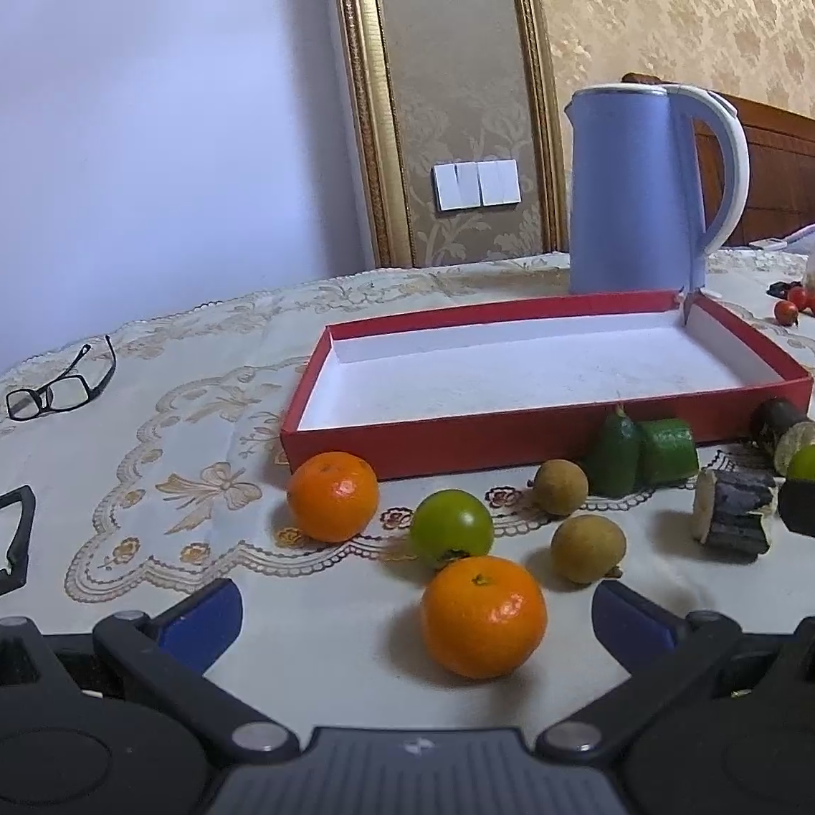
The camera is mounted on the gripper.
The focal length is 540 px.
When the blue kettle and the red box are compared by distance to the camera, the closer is the red box.
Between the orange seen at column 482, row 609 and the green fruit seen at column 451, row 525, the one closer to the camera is the orange.
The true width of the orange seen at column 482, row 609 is 1.6 inches.
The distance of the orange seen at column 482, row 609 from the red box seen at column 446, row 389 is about 8.9 inches.
